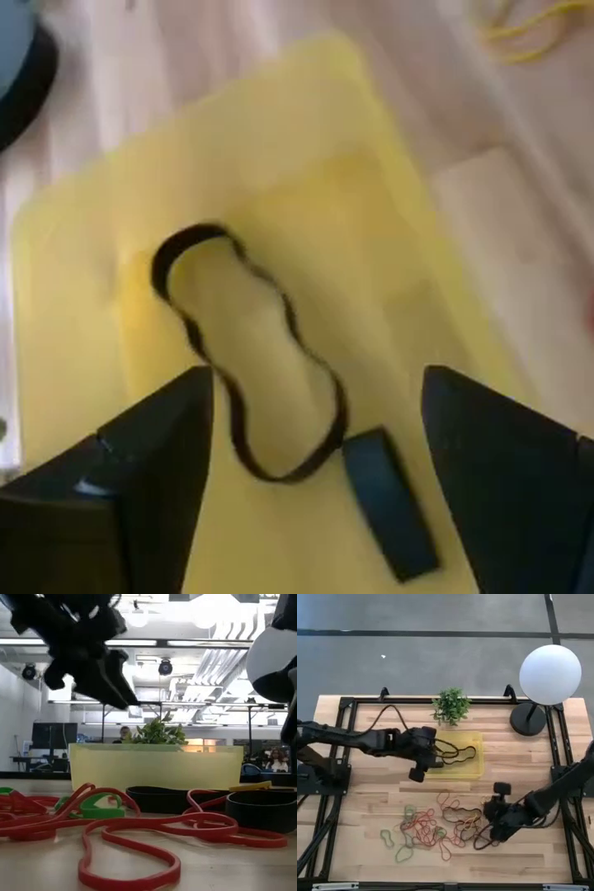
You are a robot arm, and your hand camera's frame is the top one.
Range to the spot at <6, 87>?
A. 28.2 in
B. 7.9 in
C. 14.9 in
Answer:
C. 14.9 in
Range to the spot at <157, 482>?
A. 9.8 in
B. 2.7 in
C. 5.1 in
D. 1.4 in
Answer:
B. 2.7 in
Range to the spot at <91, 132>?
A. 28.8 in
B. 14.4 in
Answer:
B. 14.4 in
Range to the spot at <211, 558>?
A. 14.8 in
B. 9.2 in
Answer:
B. 9.2 in
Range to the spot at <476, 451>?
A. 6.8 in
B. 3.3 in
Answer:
B. 3.3 in
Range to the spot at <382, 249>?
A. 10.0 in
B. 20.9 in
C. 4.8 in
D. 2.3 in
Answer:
A. 10.0 in
